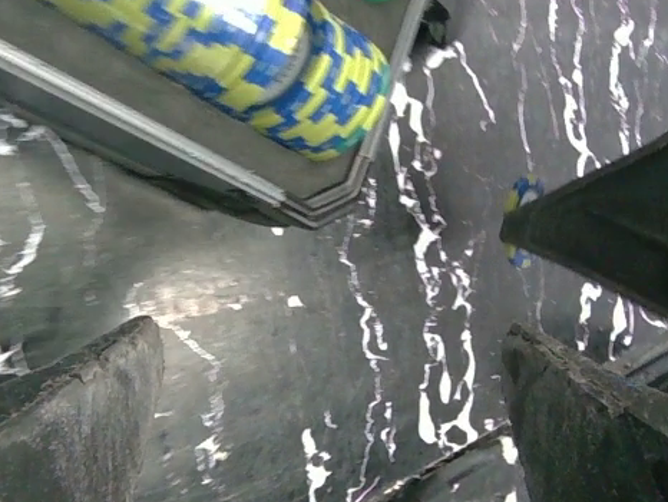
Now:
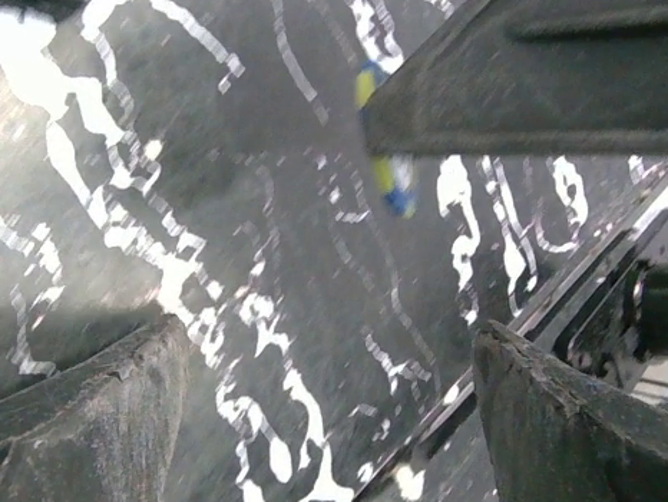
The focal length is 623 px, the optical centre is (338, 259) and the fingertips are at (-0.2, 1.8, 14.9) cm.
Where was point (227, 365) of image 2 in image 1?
[435, 308]
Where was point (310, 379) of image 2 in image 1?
[476, 341]
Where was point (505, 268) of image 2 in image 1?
[612, 321]
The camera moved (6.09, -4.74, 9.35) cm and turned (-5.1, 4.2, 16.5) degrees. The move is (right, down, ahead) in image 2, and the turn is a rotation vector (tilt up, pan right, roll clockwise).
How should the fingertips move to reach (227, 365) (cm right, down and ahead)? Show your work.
Same point in image 1: (435, 308)
Lens distortion: small
Without the rotation = (435, 308) rotated by (5.1, -4.2, -16.5) degrees = (391, 230)
Disparity in x = 391 − 227 = 164 px
Pixels from centre = 391 − 338 = 53 px
Depth = (focal length × move right − pixels from centre × move ahead) / disparity = (623 × 6.09 − 53 × 9.35) / 164 = (3794.07 − 495.55) / 164 = 3298.52 / 164 = 20.1 cm
Right of the camera = (x − centre x) × depth / focal length = (227 − 338) × 20.1 / 623 = -3.6 cm
Down from the camera = (y − centre y) × depth / focal length = (365 − 259) × 20.1 / 623 = 3.4 cm
Offset = (right, down, depth) − fingertips = (-3.6, 3.4, 20.1) − (-0.2, 1.8, 14.9) = (-3.4, 1.6, 5.2) cm
If I closed now, would that point be between the fingertips? no
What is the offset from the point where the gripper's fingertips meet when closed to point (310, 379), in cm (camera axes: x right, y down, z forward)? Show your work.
Same point in image 1: (476, 341)
Lens distortion: small
Without the rotation = (476, 341) rotated by (5.1, -4.2, -16.5) degrees = (438, 250)
Disparity in y = 250 − 379 = -129 px
Pixels from centre = 250 − 259 = -9 px
Depth = (focal length × move down − pixels from centre × move ahead) / disparity = (623 × (-4.74) − (-9) × 9.35) / (-129) = (-2953.02 − (-84.15)) / (-129) = -2868.87 / (-129) = 22.2 cm
Right of the camera = (x − centre x) × depth / focal length = (310 − 338) × 22.2 / 623 = -1.0 cm
Down from the camera = (y − centre y) × depth / focal length = (379 − 259) × 22.2 / 623 = 4.3 cm
Offset = (right, down, depth) − fingertips = (-1.0, 4.3, 22.2) − (-0.2, 1.8, 14.9) = (-0.8, 2.5, 7.3) cm
If I closed now, would that point be between the fingertips? no
